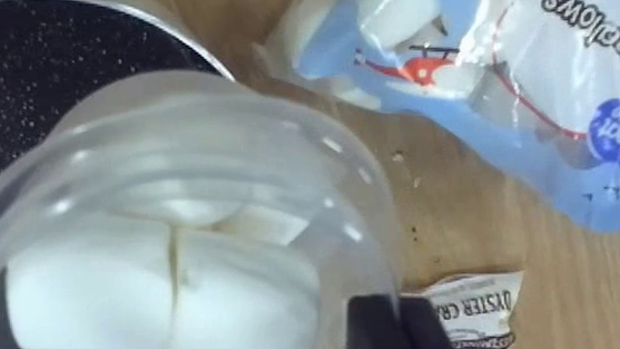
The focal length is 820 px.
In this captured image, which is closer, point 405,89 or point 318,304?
point 318,304

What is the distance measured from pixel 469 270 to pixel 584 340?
0.321 feet

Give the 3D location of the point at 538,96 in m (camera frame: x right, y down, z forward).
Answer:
(0.084, -0.028, 0.316)

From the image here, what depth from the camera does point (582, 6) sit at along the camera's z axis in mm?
303

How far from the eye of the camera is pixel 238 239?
0.175 m

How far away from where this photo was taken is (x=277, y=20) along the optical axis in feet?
1.140

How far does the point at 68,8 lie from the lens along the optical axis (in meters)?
0.318

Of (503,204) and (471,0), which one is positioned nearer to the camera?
(471,0)

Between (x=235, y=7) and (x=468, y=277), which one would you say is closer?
(x=235, y=7)

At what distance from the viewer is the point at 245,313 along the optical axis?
0.171 metres

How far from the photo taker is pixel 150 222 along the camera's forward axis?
17.1cm

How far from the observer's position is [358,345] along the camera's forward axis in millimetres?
152

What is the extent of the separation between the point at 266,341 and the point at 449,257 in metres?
0.263

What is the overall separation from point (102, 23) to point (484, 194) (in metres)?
0.204

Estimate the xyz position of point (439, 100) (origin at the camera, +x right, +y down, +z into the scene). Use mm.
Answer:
(48, -27, 317)

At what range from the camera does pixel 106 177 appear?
0.559 ft

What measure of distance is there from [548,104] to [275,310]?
0.182 metres
